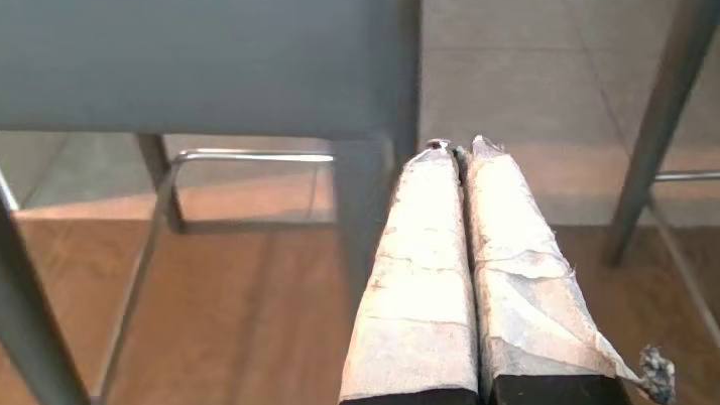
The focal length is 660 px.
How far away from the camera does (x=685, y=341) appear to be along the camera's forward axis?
943 mm

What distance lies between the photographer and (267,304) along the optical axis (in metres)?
1.028

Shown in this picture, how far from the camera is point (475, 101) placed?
56.41 inches

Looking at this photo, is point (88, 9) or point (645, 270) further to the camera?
point (645, 270)

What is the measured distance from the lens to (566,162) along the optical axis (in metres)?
1.261

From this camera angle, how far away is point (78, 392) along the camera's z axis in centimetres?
73.0

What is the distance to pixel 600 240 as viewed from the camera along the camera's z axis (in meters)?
1.105

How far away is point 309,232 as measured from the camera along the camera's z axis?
1139 millimetres

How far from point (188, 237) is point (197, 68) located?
0.762m

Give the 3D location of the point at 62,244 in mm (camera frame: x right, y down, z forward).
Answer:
(-500, 70, 1134)

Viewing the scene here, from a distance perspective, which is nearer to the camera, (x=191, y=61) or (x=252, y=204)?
(x=191, y=61)

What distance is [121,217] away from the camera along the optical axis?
46.43 inches

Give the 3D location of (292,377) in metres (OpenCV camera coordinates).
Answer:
(-0.093, 0.248, 0.935)

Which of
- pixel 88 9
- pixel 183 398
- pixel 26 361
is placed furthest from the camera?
pixel 183 398

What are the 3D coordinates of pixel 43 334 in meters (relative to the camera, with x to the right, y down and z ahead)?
(-0.305, 0.128, 0.651)

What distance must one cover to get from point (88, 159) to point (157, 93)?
957 mm

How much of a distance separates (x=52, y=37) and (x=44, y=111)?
0.200 ft

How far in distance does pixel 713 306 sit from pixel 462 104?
2.178ft

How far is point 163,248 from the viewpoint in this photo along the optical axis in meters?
1.120

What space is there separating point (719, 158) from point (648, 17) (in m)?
0.577

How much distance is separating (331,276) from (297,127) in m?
0.651

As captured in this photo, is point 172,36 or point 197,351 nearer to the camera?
point 172,36

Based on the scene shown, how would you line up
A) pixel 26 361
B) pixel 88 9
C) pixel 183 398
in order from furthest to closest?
pixel 183 398 > pixel 26 361 > pixel 88 9
